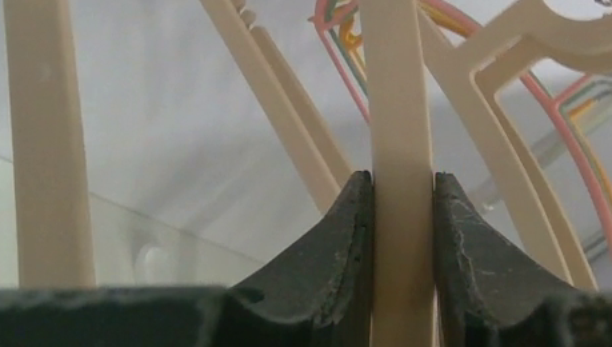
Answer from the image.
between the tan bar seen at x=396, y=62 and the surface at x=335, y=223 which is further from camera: tan bar seen at x=396, y=62
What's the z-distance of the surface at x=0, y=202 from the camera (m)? 0.625
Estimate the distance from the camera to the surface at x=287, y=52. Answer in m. 0.592
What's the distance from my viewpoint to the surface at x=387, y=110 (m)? 0.143
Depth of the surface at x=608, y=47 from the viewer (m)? 0.254
